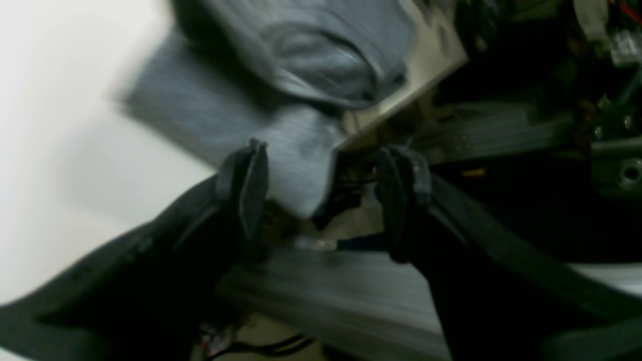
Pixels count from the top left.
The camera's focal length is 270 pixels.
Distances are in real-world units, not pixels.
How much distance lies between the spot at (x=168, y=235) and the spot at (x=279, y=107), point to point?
Approx. 16.8 cm
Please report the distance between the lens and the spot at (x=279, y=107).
Approx. 21.5 cm
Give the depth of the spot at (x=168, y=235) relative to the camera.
Approx. 6.3 cm
